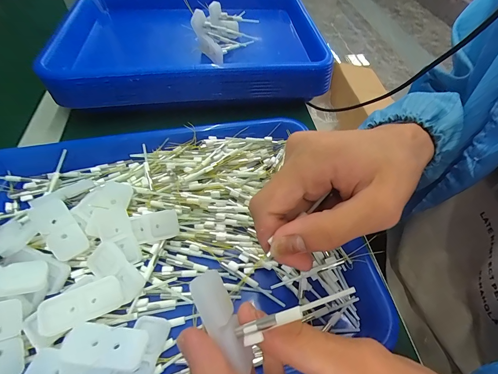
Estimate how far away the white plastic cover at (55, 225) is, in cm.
22.2
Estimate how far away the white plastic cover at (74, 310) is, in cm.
19.2
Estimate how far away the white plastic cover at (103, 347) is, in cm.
18.0
